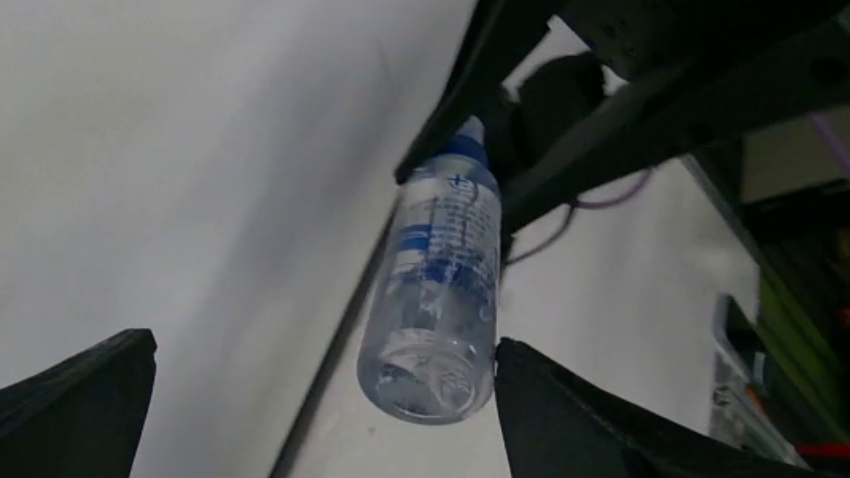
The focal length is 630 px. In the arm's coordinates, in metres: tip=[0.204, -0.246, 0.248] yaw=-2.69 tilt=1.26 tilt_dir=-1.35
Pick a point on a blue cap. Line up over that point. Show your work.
Blue cap: pixel (467, 142)
Spot straight below the gripper: (78, 417)
Offset right in the picture ≈ 0.060 m
Offset up in the picture ≈ 0.079 m
Picture right, in the arm's axes = (cos(yaw), sin(yaw)) = (cos(-2.69), sin(-2.69)) = (-0.900, -0.436)
Picture up, in the arm's axes = (-sin(yaw), cos(yaw)) = (0.436, -0.900)
Move = offset right × picture right + offset up × picture up = 0.060 × (-0.900, -0.436) + 0.079 × (0.436, -0.900) = (-0.020, -0.097) m
New position = tip + move = (0.204, -0.246) + (-0.020, -0.097) = (0.184, -0.343) m
Length of the move = √((-0.020)² + (-0.097)²) = 0.099 m
Lined up before the move (within 0.02 m)? 0.099 ≥ 0.02, so no
